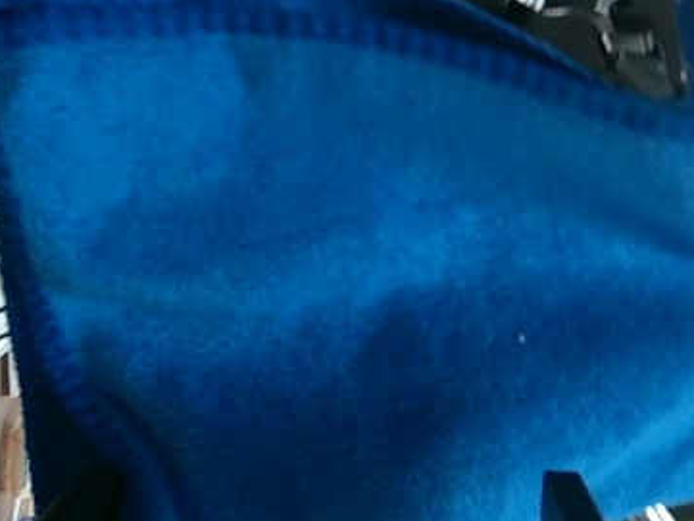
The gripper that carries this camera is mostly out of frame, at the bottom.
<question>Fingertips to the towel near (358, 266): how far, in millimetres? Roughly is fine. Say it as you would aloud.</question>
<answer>fifty-eight millimetres</answer>
